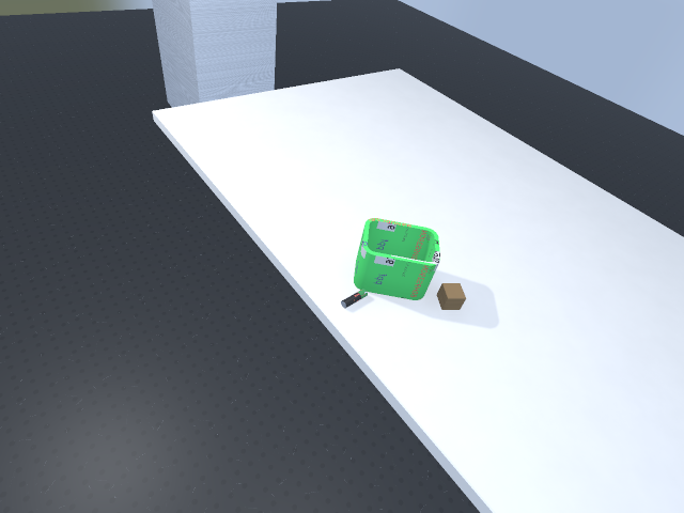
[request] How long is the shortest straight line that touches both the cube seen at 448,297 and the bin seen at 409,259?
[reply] 22 mm
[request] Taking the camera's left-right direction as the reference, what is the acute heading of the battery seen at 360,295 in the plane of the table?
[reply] 40°
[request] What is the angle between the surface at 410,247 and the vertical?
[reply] 0°
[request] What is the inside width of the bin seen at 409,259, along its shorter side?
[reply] 81 mm
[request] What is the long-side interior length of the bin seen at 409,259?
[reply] 118 mm
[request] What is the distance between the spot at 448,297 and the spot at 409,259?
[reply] 103 mm
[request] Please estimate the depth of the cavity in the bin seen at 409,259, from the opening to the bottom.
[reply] 85 mm
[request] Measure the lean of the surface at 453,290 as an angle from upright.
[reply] 90°
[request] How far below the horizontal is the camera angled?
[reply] 45°
